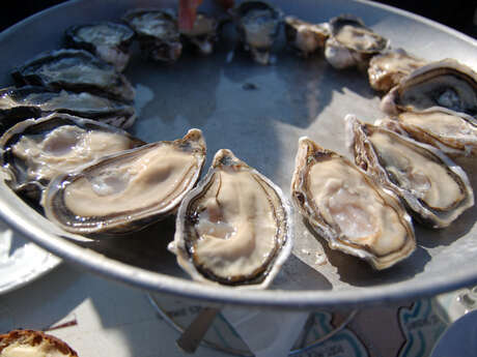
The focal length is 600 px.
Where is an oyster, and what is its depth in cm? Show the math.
Pixel: (127, 187)
Edges: (48, 216), (203, 158)
Apparent span = sqrt((203 - 48)**2 + (216 - 158)**2) = 165 px
Real span ~ 9.0 cm
Distance = focal length * real span / apparent span = 600 * 9.0 / 165 = 32.7 cm
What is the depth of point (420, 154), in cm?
36.7
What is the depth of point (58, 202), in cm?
31.1
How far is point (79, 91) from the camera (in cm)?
40.2
